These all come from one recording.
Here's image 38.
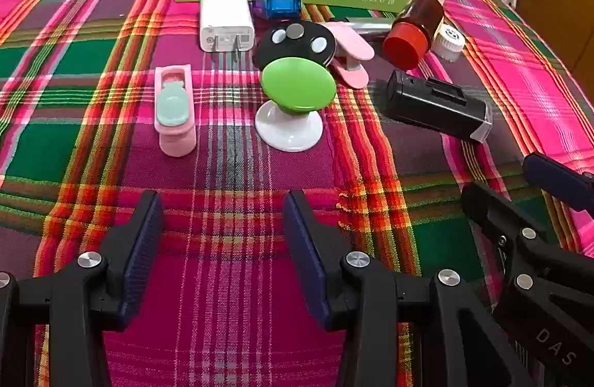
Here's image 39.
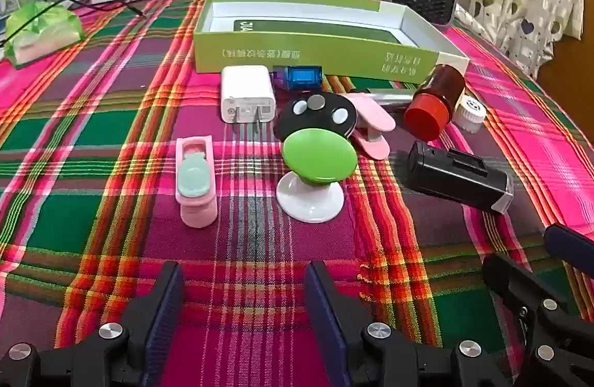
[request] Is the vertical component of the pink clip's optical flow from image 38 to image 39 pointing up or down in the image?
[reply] down
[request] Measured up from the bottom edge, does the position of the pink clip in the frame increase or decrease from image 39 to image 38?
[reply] increase
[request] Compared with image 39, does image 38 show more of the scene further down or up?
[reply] down
